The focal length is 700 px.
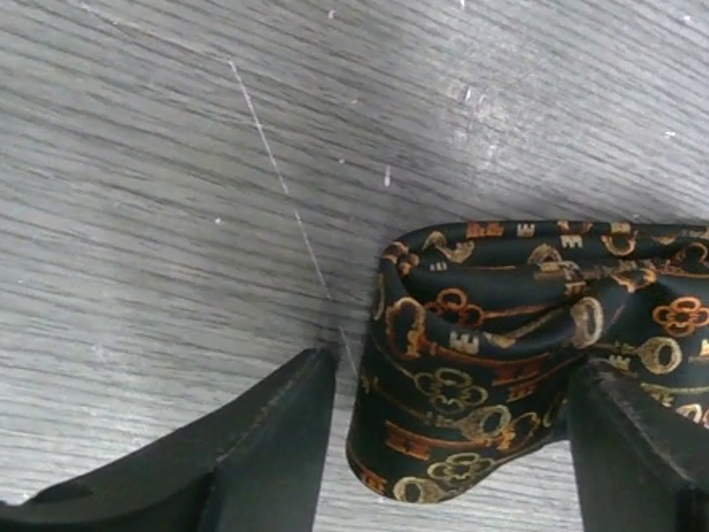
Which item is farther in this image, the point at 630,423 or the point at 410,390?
the point at 410,390

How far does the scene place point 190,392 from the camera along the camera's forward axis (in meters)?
0.15

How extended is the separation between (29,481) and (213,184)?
0.08 meters

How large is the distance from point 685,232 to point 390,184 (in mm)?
68

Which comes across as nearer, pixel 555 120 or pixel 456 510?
pixel 555 120

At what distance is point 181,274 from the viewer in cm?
14.0

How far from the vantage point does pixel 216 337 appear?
0.481ft

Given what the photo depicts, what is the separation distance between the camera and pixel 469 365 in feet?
0.42

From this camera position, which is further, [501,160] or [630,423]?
[501,160]

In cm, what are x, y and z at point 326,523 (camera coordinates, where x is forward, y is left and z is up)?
(17.4, 0.6, -6.4)

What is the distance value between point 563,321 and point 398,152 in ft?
0.15

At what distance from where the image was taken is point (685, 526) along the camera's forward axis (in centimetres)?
6.7

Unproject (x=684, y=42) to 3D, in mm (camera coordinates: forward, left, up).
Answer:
(132, -66, 45)

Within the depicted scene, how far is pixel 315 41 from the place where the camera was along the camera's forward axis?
124 mm

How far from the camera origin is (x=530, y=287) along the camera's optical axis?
13.5 centimetres

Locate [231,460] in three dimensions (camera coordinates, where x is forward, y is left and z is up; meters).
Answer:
(0.089, 0.015, -0.024)

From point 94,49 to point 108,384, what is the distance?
0.215ft

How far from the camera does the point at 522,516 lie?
183mm

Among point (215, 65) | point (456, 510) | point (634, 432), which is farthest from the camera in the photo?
point (456, 510)

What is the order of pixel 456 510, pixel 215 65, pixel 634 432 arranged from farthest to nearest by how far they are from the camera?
pixel 456 510 → pixel 215 65 → pixel 634 432

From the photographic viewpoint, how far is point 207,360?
0.488 ft

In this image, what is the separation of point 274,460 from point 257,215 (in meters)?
0.05

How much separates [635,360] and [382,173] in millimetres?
67
